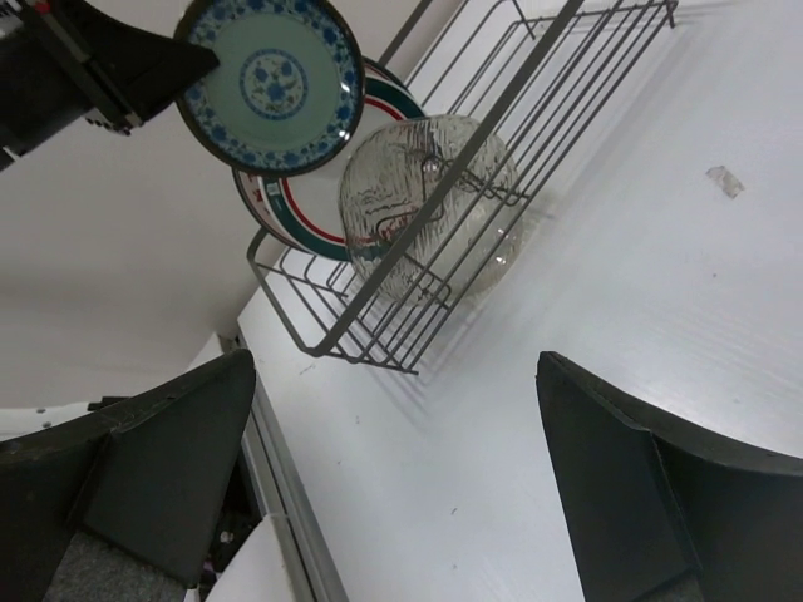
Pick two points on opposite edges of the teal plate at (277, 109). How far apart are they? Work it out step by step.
Real size ≈ 13.5 cm
Edges: (190, 88), (363, 88)
Apparent size = 363 - 190 = 173 px
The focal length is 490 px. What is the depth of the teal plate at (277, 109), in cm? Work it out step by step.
Distance = focal length · real size / apparent size = 490 · 13.5 / 173 = 38.2 cm
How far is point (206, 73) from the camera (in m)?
0.375
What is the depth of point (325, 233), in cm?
49.4
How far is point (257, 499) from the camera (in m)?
0.479
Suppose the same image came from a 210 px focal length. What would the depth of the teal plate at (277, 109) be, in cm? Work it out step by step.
Distance = focal length · real size / apparent size = 210 · 13.5 / 173 = 16.4 cm
